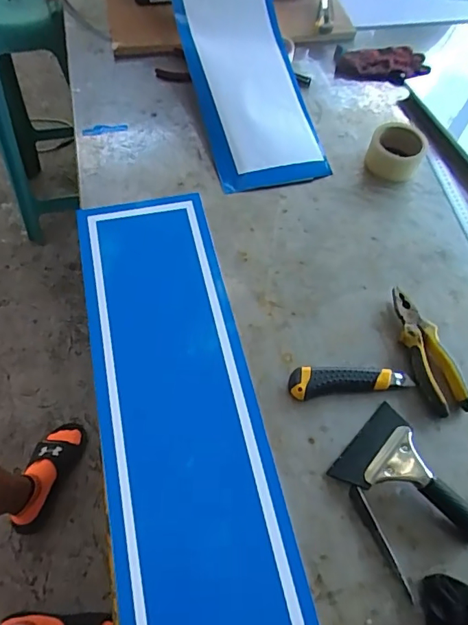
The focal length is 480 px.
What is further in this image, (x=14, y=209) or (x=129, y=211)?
(x=14, y=209)

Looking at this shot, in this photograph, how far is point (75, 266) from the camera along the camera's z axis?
1633mm

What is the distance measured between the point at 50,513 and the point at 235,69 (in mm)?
1138

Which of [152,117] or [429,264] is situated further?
[152,117]

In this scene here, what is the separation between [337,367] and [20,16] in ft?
3.701

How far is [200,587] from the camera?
2.531 feet

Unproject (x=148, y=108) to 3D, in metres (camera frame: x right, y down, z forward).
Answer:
(-0.160, -0.383, 0.894)

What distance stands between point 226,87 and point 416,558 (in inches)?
34.88

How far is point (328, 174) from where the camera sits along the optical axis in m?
0.847

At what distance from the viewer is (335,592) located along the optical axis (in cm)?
52.0

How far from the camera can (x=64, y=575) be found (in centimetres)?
116.9

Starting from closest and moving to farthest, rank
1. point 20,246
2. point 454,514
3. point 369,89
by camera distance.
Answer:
point 454,514
point 369,89
point 20,246

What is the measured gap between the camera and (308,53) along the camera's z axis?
3.445ft

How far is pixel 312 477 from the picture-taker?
0.579 meters

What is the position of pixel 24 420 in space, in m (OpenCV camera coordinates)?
(-0.590, 0.304, 1.345)

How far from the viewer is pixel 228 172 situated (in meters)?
0.817

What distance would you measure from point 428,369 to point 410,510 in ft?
0.596

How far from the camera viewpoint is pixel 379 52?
1.006 m

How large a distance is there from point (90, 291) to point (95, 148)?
0.300m

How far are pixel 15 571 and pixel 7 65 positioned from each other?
1.317m

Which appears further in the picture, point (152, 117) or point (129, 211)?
point (152, 117)

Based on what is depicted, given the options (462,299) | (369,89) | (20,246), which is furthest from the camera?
(20,246)

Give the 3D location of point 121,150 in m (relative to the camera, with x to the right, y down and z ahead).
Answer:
(-0.199, -0.287, 0.846)
